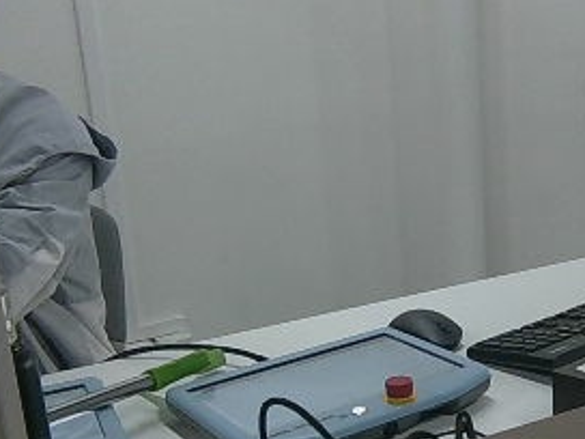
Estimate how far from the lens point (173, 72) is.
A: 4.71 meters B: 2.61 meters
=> B
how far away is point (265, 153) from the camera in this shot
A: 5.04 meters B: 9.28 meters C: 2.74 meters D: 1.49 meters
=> C
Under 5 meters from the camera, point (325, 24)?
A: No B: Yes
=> B
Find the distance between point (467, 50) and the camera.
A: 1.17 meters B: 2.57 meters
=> B
